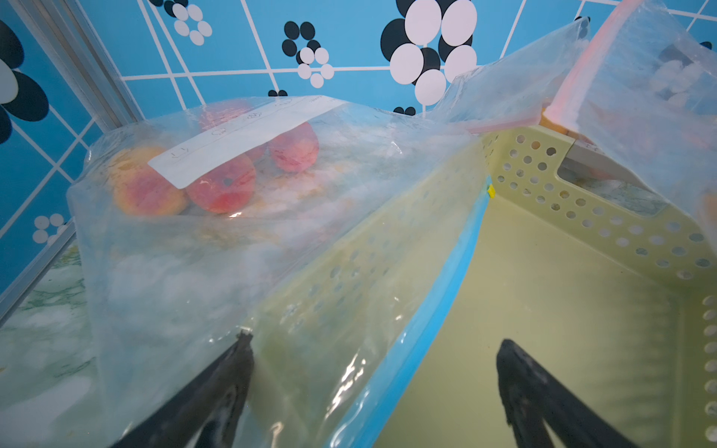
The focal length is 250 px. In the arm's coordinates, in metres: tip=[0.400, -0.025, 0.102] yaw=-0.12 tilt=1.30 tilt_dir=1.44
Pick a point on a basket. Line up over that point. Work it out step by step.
Basket: pixel (543, 295)
Spot straight below the gripper: (364, 413)
Gap right in the image ~ 0.155 m
Gap up in the image ~ 0.079 m
Image right, in the arm's axes = (cos(yaw), sin(yaw)) = (cos(-0.12), sin(-0.12)) = (0.993, -0.120)
Image up, in the arm's axes = (-sin(yaw), cos(yaw)) = (0.120, 0.993)
Move = gap right * image right + gap up * image up = 0.155 * (0.993, -0.120) + 0.079 * (0.120, 0.993) = (0.163, 0.060) m
Goal = tip + move = (0.400, -0.025) + (0.163, 0.060) = (0.563, 0.035) m
Length of the move = sqrt(0.163**2 + 0.060**2) = 0.174 m
Already lined up (within 0.02 m)? 0.174 >= 0.02, so no
